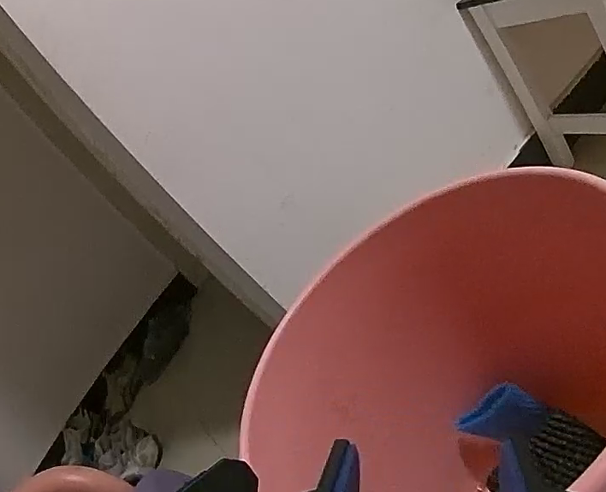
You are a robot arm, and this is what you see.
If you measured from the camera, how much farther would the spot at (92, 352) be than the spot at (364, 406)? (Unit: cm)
155.8 centimetres
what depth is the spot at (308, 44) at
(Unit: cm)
80.3 centimetres
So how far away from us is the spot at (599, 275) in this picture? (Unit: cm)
22.7 centimetres
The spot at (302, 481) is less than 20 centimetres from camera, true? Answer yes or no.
No
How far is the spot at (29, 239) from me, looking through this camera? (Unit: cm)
170.2 centimetres
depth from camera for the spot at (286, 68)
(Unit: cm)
79.2 centimetres
